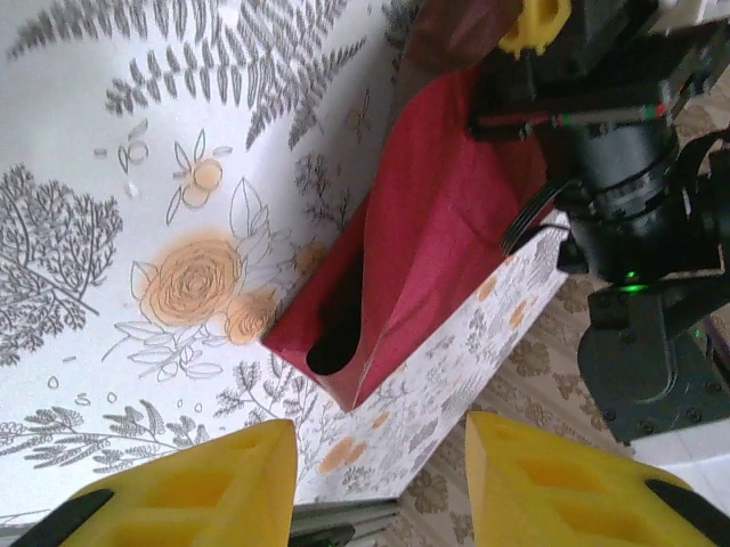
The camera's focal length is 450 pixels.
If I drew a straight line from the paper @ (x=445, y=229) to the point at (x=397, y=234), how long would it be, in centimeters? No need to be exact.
6 cm

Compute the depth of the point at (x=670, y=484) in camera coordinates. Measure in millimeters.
62 mm

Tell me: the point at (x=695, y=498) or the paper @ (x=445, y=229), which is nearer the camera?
The point at (x=695, y=498)

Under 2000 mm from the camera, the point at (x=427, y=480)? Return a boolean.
True

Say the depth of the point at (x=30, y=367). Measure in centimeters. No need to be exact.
14 cm

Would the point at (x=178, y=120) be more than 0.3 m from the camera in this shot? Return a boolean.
False

